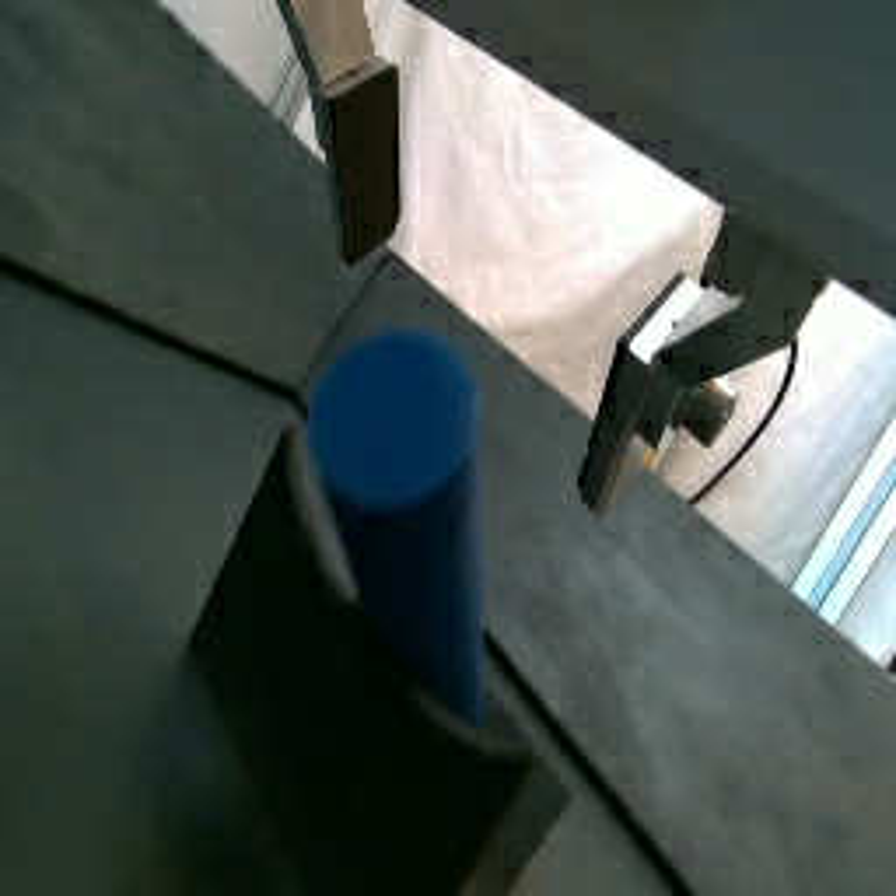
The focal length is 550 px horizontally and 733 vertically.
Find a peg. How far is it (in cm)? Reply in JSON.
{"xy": [393, 491], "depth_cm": 11.8}
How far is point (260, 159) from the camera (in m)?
0.512
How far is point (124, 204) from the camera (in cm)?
39.4
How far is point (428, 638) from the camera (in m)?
0.153
